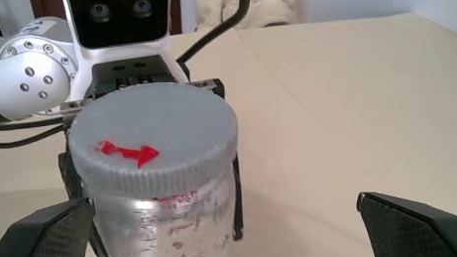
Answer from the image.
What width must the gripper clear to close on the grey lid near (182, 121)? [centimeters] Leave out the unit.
4.5
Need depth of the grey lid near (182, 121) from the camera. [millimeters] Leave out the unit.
109
